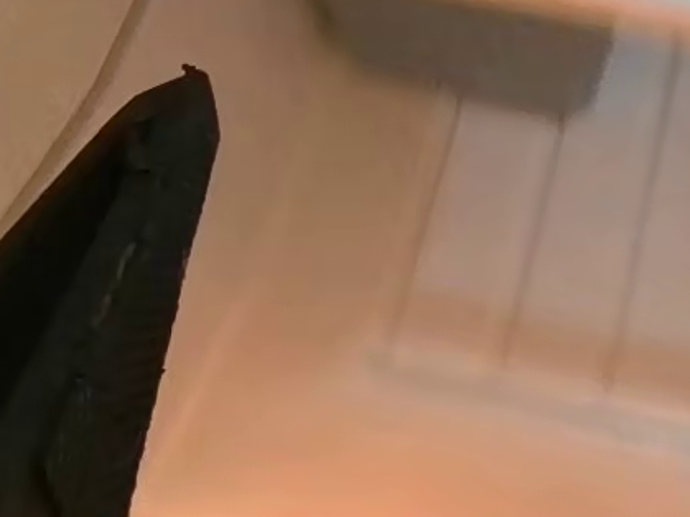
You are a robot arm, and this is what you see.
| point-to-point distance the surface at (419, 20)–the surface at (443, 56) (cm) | 1.5 |
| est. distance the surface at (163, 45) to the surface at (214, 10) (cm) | 2.4 |
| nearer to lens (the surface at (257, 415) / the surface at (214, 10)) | surface at (214, 10) |
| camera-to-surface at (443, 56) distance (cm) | 31.1 |
